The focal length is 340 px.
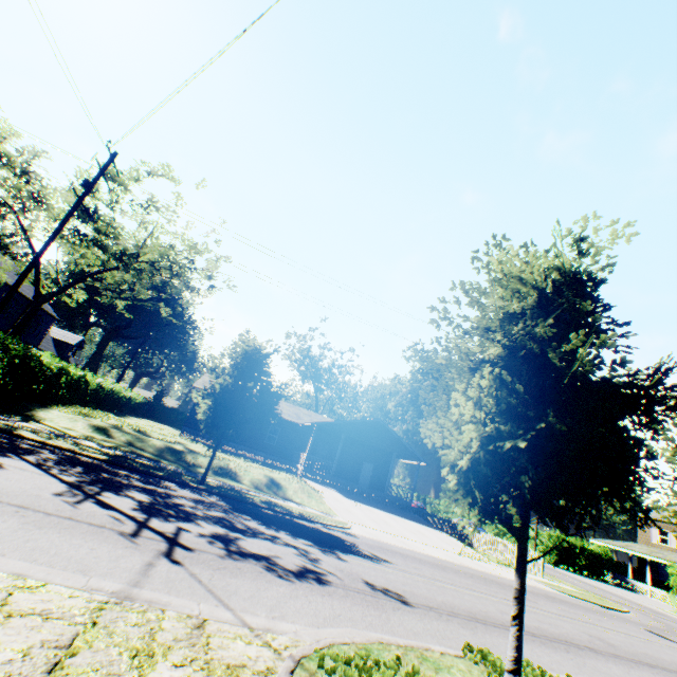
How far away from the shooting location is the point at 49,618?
124 inches

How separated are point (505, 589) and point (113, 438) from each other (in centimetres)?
1889

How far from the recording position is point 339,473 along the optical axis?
107ft

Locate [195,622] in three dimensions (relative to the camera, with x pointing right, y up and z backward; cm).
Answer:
(-165, -326, -389)

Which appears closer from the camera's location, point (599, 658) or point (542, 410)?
point (542, 410)

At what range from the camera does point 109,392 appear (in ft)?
106

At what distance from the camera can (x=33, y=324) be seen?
36.0m

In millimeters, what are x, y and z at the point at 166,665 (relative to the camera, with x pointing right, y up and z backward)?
(-1538, -2930, -3029)

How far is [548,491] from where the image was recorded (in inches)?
193

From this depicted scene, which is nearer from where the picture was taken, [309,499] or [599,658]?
[599,658]

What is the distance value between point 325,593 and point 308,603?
812 mm

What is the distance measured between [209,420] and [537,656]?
449 inches

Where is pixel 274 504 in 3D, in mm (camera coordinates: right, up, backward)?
(-2651, -6858, -14023)

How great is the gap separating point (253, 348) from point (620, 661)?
1386 cm

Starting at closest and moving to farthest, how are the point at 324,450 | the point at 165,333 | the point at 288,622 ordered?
the point at 288,622 < the point at 324,450 < the point at 165,333

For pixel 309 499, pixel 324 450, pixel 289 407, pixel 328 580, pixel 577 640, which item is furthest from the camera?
pixel 324 450

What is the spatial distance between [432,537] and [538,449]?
1904cm

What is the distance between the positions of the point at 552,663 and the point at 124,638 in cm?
776

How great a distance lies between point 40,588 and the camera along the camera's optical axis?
356 cm

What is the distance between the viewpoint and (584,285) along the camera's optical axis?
556 cm

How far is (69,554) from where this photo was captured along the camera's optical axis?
448 centimetres

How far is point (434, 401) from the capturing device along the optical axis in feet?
22.4
